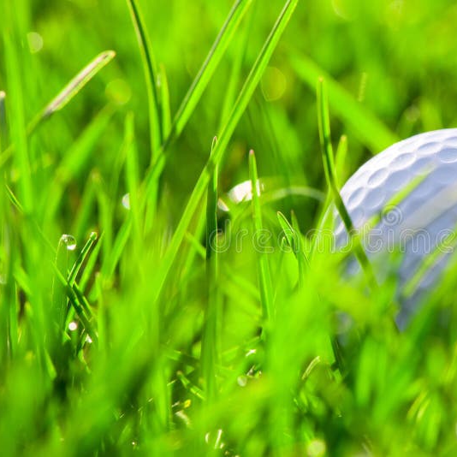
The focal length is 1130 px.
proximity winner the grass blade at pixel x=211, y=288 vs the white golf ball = grass blade
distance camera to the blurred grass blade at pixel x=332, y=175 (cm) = 16.3
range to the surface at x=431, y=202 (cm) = 17.3
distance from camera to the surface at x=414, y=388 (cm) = 14.8
